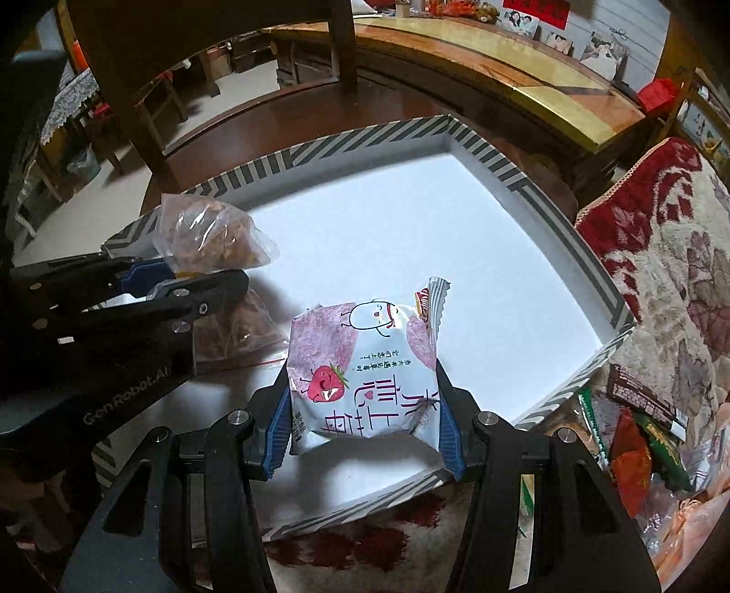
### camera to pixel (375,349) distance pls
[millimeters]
94 mm

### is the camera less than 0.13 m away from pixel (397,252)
No

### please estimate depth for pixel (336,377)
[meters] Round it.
0.10 m

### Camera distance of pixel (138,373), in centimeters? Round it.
6 cm

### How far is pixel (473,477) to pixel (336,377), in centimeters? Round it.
6 cm

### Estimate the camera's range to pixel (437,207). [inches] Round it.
8 in

